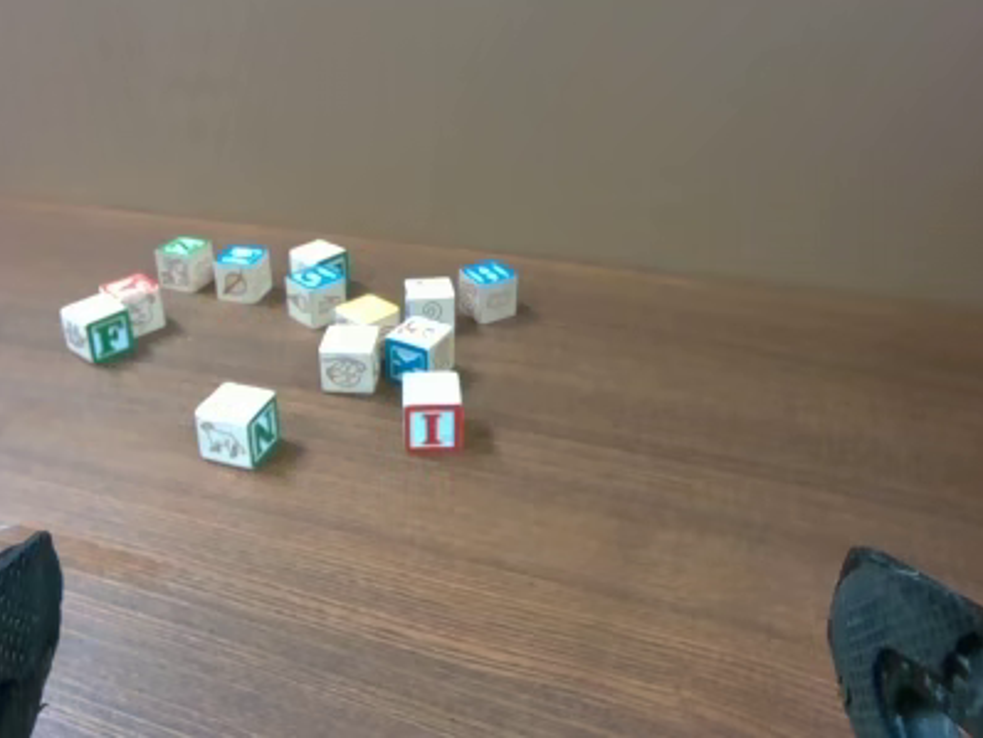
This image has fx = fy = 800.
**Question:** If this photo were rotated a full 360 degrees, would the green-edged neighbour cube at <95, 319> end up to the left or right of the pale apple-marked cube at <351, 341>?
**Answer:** left

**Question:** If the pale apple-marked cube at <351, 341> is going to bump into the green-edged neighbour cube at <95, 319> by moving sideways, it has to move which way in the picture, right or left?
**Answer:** left

